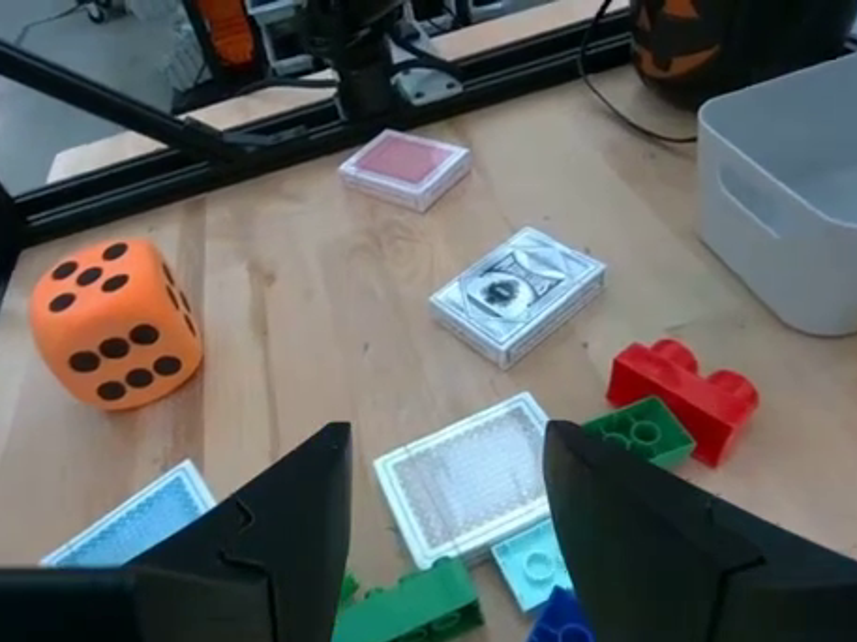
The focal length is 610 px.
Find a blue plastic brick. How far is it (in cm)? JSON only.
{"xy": [529, 562], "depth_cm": 26.8}
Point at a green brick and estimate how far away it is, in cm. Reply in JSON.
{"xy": [642, 425], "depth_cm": 28.9}
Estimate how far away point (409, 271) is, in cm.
43.1
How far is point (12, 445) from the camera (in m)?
0.399
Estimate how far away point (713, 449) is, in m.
0.282
